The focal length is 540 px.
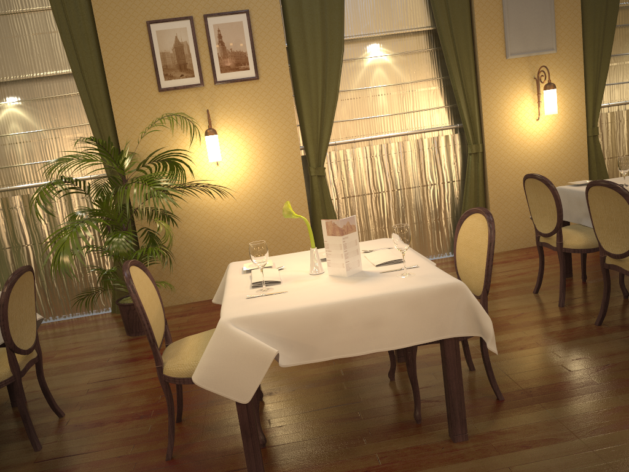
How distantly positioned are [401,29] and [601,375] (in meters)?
3.72

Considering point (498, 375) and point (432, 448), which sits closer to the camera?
point (432, 448)

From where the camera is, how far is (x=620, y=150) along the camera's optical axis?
5.81 m

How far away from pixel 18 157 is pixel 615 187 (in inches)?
196

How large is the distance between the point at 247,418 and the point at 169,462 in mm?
590

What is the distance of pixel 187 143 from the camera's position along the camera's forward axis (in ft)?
16.7

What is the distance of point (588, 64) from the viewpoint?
5452mm

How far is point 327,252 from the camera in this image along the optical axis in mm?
2605

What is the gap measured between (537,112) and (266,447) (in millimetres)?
4377

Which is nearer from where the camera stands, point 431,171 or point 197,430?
point 197,430

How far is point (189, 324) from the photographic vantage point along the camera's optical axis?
183 inches

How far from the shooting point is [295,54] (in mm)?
5100

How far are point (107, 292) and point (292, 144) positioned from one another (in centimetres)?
218

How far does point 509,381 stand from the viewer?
292 centimetres

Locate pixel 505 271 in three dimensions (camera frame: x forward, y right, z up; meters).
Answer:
(4.93, 1.73, -0.32)

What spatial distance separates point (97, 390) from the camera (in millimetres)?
3540

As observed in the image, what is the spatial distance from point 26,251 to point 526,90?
512cm

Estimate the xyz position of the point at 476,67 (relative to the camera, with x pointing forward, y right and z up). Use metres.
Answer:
(5.36, 1.59, 1.66)

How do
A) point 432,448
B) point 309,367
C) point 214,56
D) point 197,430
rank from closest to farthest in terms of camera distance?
point 432,448
point 197,430
point 309,367
point 214,56

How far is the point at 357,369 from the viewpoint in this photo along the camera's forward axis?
131 inches

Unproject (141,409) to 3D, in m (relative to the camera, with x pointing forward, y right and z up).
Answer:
(3.18, -1.01, -1.01)

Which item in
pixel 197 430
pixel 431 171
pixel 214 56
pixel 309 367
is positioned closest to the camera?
pixel 197 430

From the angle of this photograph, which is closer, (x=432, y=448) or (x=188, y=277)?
(x=432, y=448)
